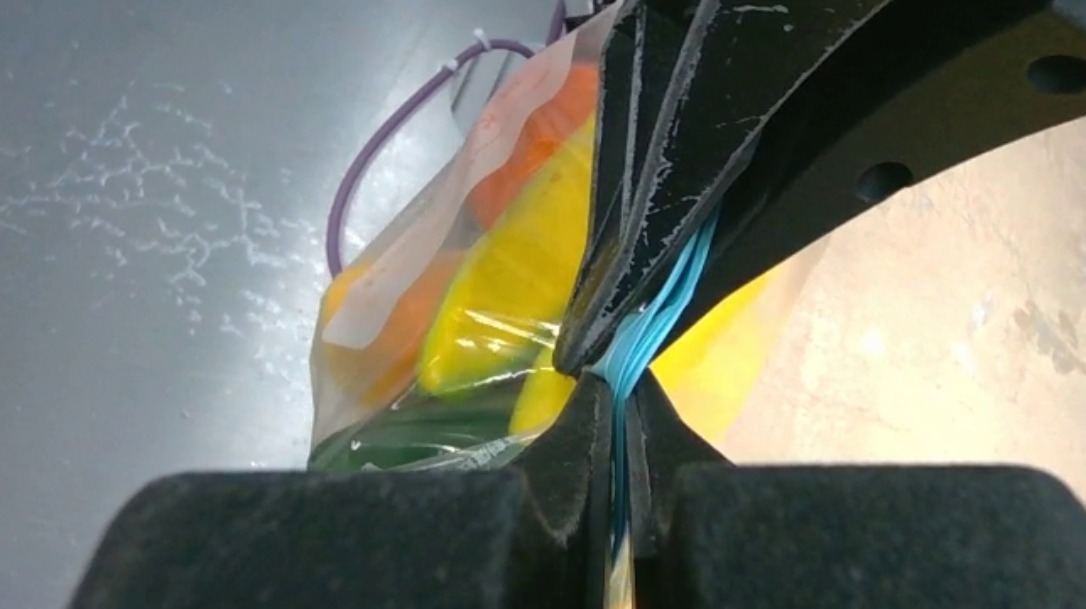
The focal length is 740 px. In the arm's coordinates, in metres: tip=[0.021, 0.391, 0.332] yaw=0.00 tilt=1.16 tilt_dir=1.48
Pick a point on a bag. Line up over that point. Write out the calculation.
Bag: pixel (439, 387)
Spot straight below the gripper: (510, 434)
Offset right in the image ~ -0.036 m
Offset up in the image ~ -0.004 m
Image right, in the arm's axes = (cos(yaw), sin(yaw)) = (cos(0.00), sin(0.00)) = (1.000, 0.000)
Image up, in the arm's axes = (-sin(yaw), cos(yaw)) = (0.000, 1.000)
Move = offset right * image right + offset up * image up = -0.036 * (1.000, 0.000) + (-0.004) * (0.000, 1.000) = (-0.036, -0.004) m
Goal = tip + move = (0.021, 0.391) + (-0.036, -0.004) = (-0.015, 0.387) m
Length of the move = sqrt((-0.036)**2 + (-0.004)**2) = 0.036 m
Lined up to begin with (within 0.02 m)? 0.036 >= 0.02, so no
